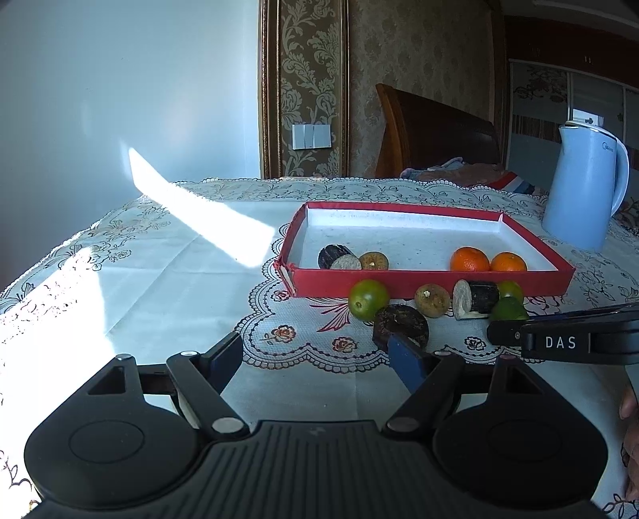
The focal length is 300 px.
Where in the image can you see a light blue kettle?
[583, 184]

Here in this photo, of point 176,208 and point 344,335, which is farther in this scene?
point 176,208

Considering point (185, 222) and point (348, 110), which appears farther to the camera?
point (348, 110)

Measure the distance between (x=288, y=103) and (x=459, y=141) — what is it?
1.30 meters

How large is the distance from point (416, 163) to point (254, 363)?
1349 mm

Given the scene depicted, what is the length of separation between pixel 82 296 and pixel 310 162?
35.78 inches

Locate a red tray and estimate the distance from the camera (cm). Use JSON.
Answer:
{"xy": [431, 279], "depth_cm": 24.0}

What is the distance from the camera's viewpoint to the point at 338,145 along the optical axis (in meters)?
1.09

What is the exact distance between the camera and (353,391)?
170mm

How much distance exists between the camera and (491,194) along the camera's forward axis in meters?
0.64

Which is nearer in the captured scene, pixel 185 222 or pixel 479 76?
pixel 185 222

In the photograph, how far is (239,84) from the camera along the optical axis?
79.4cm

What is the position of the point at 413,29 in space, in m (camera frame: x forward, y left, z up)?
(1.191, -0.539, 1.298)

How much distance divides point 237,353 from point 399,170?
1283 mm

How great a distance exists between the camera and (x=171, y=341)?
0.20 meters

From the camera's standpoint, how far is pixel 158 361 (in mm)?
183

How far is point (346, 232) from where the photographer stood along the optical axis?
392mm

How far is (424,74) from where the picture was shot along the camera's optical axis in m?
1.38

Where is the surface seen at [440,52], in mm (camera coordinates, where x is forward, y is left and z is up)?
(1415, -796, 1354)
